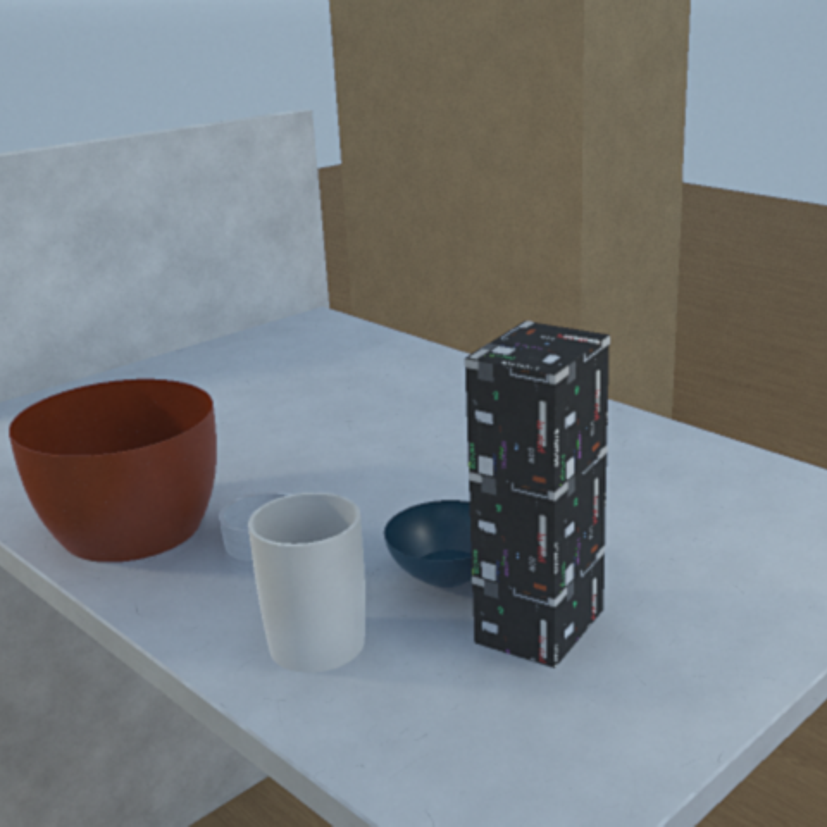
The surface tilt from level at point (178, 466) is 87°.
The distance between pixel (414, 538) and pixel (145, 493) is 0.230 m.
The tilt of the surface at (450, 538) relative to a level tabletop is 47°.
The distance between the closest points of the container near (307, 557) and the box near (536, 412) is 0.081 m.
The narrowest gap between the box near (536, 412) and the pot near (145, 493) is 0.288 m.
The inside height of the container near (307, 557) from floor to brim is 0.108 m.
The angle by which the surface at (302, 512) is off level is 90°.
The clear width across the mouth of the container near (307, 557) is 0.076 m.
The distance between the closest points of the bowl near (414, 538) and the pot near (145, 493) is 0.175 m.
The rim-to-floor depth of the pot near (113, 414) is 0.113 m.
